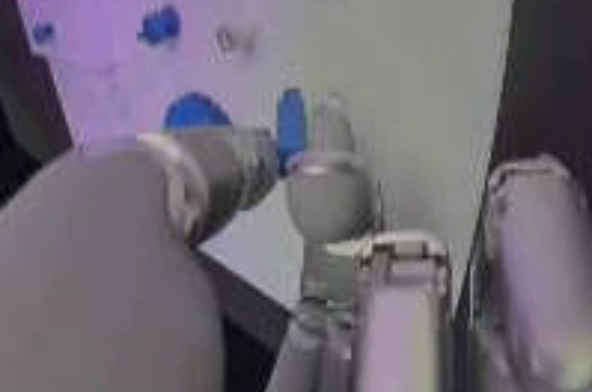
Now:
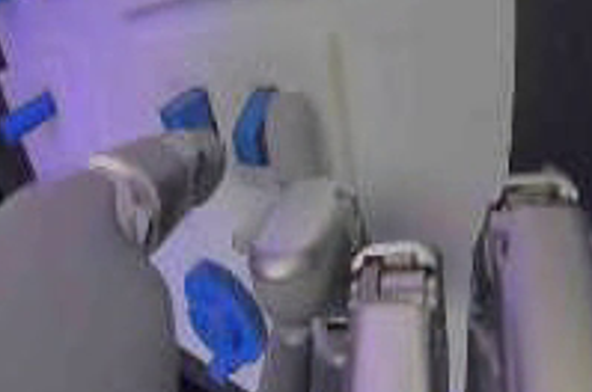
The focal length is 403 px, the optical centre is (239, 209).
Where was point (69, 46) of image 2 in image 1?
out of view
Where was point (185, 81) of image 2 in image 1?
out of view
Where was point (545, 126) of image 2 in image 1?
out of view
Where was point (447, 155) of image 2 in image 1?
out of view
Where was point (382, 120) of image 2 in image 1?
out of view
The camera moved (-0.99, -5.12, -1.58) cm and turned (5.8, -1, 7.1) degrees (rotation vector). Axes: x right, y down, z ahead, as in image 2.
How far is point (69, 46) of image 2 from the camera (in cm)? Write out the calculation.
In image 1: out of view, so can't triangulate
Depth ≈ 22.0 cm
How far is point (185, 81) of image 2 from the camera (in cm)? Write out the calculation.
In image 1: out of view, so can't triangulate
Depth ≈ 16.6 cm
